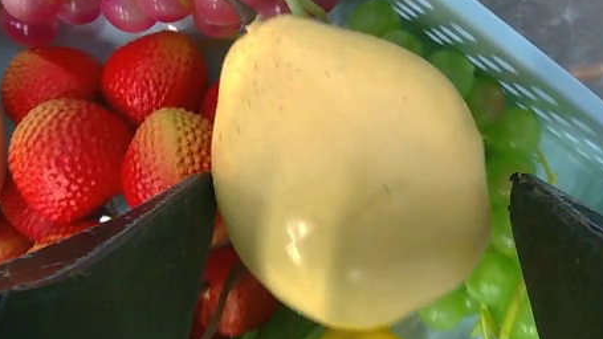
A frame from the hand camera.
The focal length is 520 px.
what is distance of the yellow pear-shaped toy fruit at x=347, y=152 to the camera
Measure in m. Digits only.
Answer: 0.120
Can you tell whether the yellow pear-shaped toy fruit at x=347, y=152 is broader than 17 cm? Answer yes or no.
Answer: no
